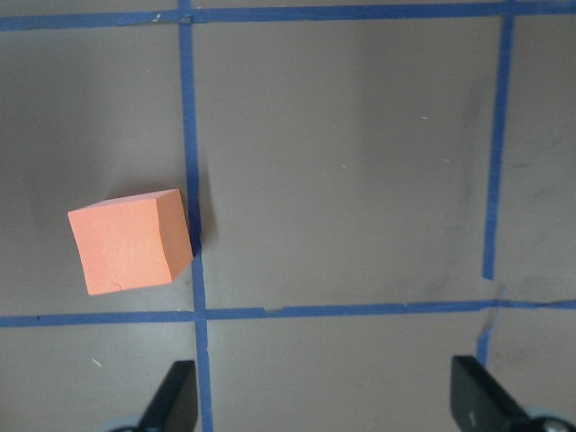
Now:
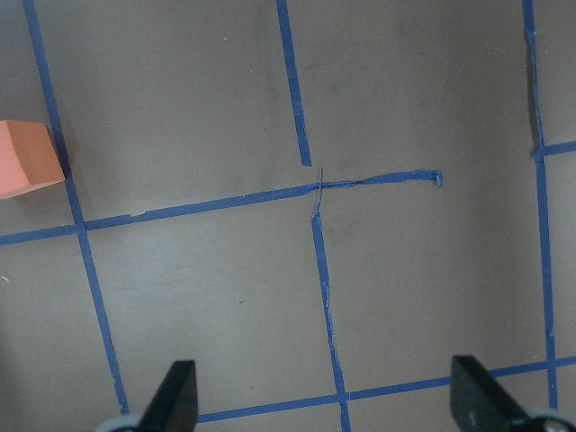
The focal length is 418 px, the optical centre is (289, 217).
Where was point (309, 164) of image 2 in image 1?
[489, 277]
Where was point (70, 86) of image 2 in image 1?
[219, 148]
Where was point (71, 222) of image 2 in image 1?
[190, 308]
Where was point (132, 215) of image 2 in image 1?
[266, 309]
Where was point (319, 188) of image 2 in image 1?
[496, 306]
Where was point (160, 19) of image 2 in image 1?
[348, 82]
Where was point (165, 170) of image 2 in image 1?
[316, 262]
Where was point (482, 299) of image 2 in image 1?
out of view
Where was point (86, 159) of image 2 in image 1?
[222, 237]
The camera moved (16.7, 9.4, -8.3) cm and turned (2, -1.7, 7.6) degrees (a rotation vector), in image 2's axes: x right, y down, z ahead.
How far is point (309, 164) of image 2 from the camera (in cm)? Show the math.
Match in image 1: (489, 277)
Lens distortion: small
With the camera's turn undone = (489, 277) rotated by (-2, 1.7, -7.6) degrees = (513, 265)
Disparity in x = 513 - 309 = 204 px
Pixels from centre = 513 - 289 = 224 px
Depth = (focal length * move right - pixels from centre * move ahead) / disparity = (418 * 16.7 - 224 * (-8.3)) / 204 = (6980.6 - (-1859.2)) / 204 = 8839.8 / 204 = 43.3 cm
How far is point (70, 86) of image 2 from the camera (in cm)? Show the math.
Match in image 1: (219, 148)
Lens distortion: small
With the camera's turn undone = (219, 148) rotated by (-2, 1.7, -7.6) degrees = (225, 172)
Disparity in x = 225 - 70 = 155 px
Pixels from centre = 225 - 289 = -64 px
Depth = (focal length * move right - pixels from centre * move ahead) / disparity = (418 * 16.7 - (-64) * (-8.3)) / 155 = (6980.6 - 531.2) / 155 = 6449.4 / 155 = 41.6 cm
